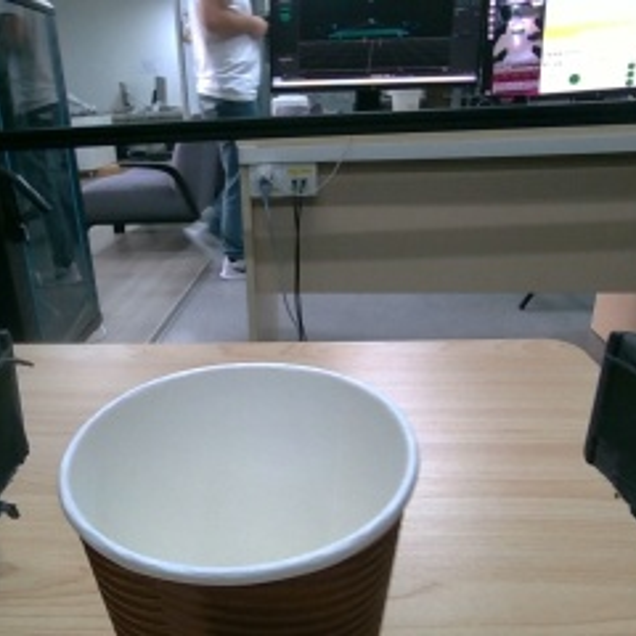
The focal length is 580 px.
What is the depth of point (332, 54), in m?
1.686
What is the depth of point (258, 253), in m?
1.534
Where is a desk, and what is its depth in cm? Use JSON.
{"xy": [502, 215], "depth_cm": 143.7}
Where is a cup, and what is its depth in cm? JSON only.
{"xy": [237, 488], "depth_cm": 18.7}
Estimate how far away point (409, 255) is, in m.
1.501
